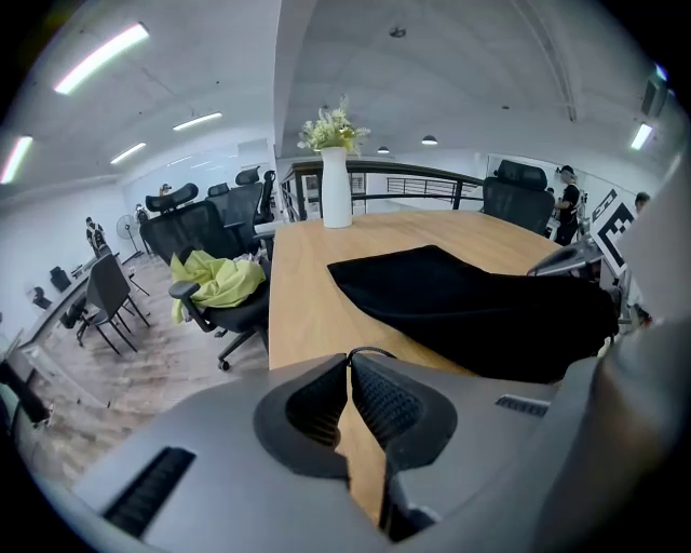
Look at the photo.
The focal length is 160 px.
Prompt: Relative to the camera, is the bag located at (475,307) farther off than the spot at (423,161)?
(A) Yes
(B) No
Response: B

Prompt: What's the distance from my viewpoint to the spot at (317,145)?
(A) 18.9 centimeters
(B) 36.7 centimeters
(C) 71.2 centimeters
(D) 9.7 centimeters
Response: B

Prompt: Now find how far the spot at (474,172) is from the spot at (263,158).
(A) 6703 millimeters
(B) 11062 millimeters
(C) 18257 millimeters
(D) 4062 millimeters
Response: A

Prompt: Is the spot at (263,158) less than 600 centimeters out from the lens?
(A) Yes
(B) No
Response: A

